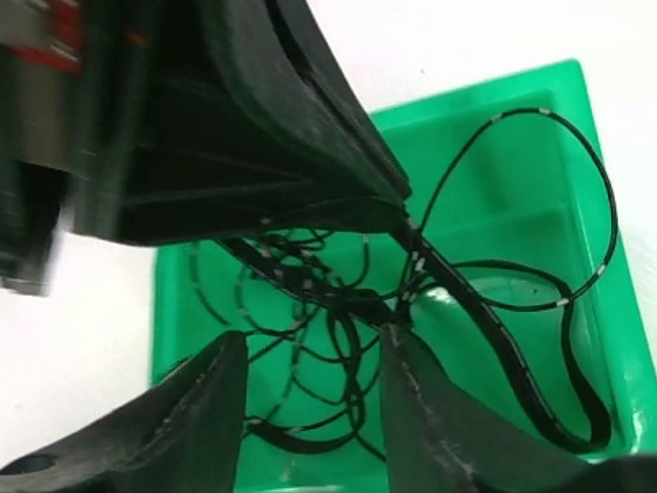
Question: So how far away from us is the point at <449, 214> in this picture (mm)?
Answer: The point at <449, 214> sits about 251 millimeters away.

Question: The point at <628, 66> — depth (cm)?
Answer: The depth is 26.3 centimeters.

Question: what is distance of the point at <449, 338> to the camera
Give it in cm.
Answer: Somewhere near 24.8 centimeters.

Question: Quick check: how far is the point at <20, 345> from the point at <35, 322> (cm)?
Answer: Roughly 1.4 centimeters.

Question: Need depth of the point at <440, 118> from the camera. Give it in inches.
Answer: 7.7 inches, roughly.

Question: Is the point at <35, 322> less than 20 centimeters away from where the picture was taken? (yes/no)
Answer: No.

